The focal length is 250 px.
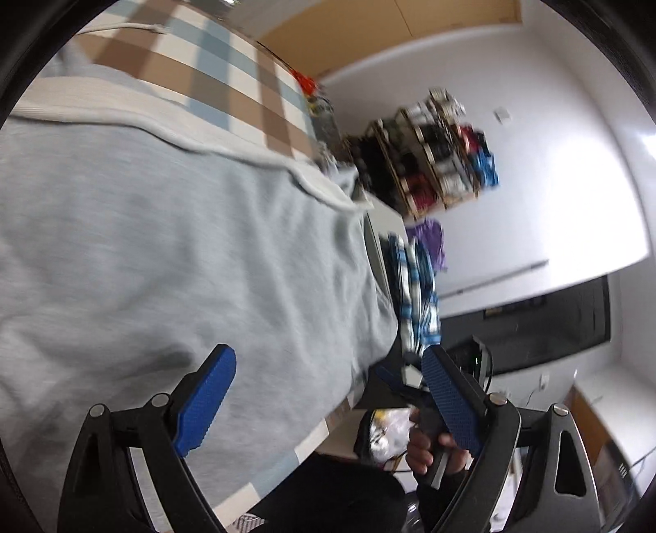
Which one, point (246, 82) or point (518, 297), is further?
point (518, 297)

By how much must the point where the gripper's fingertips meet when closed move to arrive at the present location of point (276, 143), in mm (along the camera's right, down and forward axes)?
(-61, -209, 157)

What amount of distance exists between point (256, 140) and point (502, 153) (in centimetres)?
147.4

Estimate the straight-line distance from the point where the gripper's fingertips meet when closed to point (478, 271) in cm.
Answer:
137.0

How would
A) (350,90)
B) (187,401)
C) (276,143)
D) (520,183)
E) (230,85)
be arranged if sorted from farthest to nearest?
(350,90) > (520,183) > (276,143) > (230,85) > (187,401)

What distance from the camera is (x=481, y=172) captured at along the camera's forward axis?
100.8 centimetres

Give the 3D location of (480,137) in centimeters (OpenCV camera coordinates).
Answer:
(83.6, -76.3, 101.3)

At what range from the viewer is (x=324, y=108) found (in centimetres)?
139.1

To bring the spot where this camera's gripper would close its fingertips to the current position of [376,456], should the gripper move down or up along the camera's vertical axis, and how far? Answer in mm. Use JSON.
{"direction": "down", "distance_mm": 499}

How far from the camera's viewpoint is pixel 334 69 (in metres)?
1.42

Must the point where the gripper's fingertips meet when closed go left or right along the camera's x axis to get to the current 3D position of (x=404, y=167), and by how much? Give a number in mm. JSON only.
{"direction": "right", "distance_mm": 430}

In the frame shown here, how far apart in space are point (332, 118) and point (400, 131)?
55.0 centimetres

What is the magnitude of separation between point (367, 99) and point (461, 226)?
1044 mm

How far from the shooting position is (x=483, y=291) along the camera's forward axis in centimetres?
120.0

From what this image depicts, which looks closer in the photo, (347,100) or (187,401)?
(187,401)

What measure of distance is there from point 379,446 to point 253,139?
0.80 m

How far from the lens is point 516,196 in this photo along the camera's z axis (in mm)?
1051

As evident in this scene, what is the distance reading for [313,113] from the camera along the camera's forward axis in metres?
1.24

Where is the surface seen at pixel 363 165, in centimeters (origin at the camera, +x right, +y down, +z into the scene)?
(21.7, -64.5, 131.9)

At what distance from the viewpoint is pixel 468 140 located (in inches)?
39.28

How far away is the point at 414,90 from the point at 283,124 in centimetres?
150.3

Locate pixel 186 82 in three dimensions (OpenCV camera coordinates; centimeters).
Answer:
(-13.6, -19.4, 16.4)

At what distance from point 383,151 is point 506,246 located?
33.75 inches

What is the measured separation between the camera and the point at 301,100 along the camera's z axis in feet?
1.26

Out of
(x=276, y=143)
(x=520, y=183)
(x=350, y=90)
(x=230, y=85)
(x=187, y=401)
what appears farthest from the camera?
(x=350, y=90)

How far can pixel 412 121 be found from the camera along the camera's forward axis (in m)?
1.08

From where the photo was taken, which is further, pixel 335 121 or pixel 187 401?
pixel 335 121
